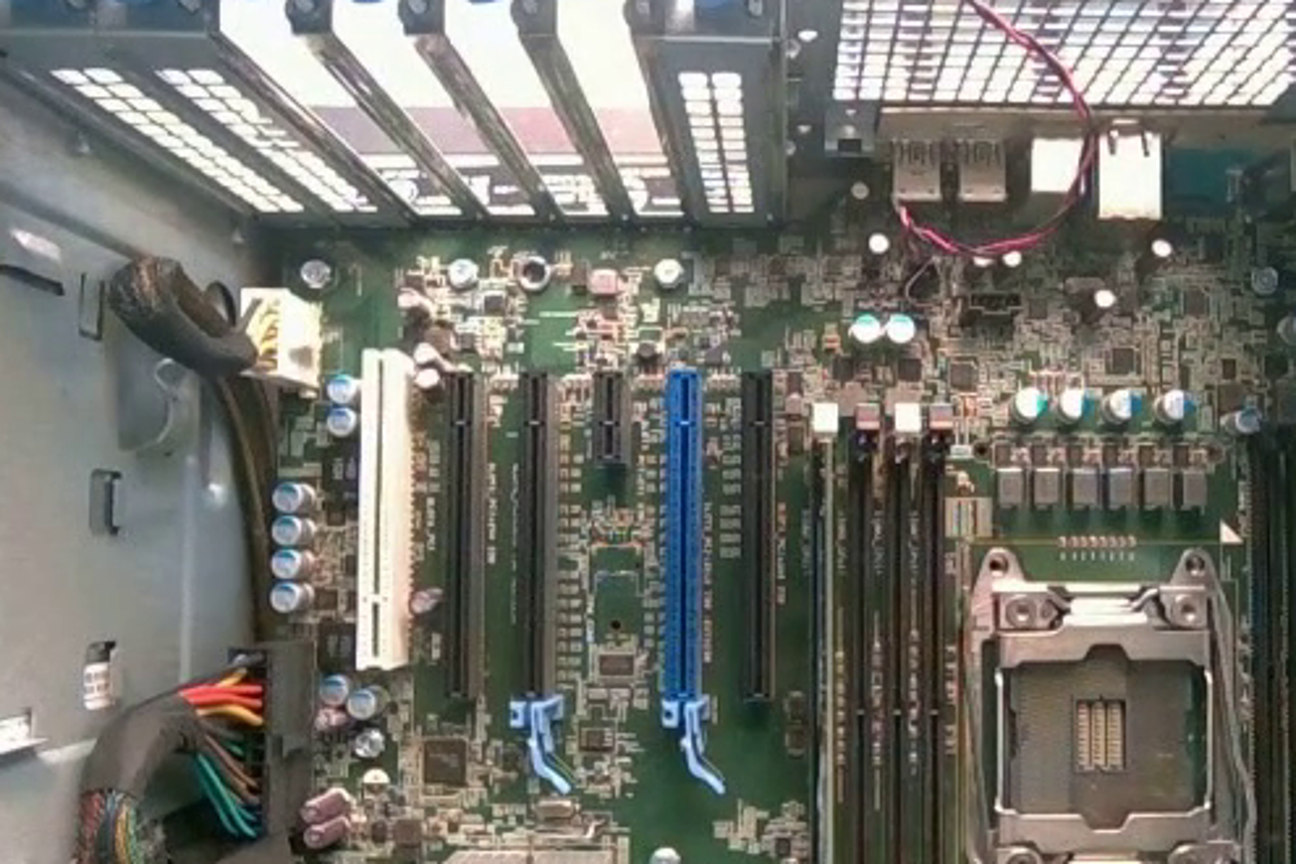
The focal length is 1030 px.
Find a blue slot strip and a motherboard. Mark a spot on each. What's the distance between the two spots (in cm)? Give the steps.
Blue slot strip: at (682, 668), depth ≈ 28.4 cm
Motherboard: at (734, 569), depth ≈ 29.2 cm
Offset across the image ≈ 3.0 cm
Depth offset = 29.2 - 28.4 = 0.8 cm
Total distance = √(offset across the image² + depth offset²) = √(3.0² + 0.8²) = 3.1 cm
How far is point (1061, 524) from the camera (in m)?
0.294
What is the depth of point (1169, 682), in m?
0.290
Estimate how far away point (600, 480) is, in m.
0.293
